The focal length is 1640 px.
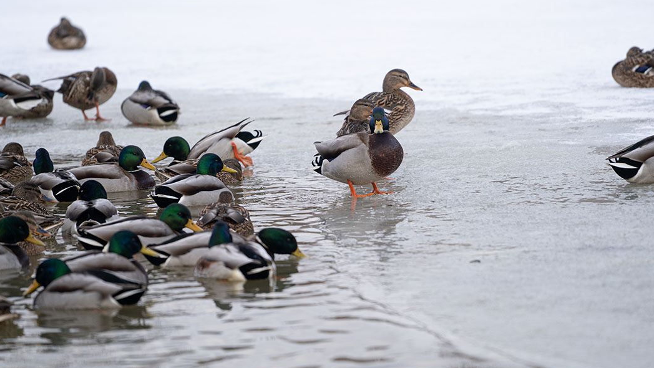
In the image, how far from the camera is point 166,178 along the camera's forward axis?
1484cm

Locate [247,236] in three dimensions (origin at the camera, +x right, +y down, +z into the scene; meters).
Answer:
(-0.51, 0.33, 10.45)

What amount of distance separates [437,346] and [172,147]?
9213 millimetres

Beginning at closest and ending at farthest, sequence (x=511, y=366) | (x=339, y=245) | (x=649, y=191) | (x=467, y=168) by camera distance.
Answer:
1. (x=511, y=366)
2. (x=339, y=245)
3. (x=649, y=191)
4. (x=467, y=168)

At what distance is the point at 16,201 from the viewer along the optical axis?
11.7 metres

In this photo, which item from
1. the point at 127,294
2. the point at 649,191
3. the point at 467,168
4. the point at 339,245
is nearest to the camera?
the point at 127,294

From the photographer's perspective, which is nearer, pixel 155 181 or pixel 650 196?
pixel 650 196

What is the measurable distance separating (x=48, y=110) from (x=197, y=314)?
15.4m

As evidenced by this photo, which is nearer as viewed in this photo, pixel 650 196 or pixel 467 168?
pixel 650 196

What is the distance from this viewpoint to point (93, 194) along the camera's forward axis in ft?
39.3

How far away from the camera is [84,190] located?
1201 cm

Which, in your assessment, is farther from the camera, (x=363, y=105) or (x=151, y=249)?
(x=363, y=105)

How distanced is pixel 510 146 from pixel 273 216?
4878 mm

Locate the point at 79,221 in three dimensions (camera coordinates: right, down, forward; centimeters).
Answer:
(-164, 25, 1090)

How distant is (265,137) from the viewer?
61.6ft

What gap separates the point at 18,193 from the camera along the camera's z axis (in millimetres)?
12670

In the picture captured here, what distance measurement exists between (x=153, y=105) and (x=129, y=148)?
612 cm

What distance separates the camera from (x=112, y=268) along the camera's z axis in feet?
27.6

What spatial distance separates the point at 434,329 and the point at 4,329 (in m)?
2.03

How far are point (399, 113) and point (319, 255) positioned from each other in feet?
24.1

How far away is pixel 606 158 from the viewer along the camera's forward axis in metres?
13.4

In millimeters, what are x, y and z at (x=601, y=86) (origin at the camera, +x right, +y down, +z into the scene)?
(3929, -1399, 23438)

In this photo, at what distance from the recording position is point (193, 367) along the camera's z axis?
21.2ft
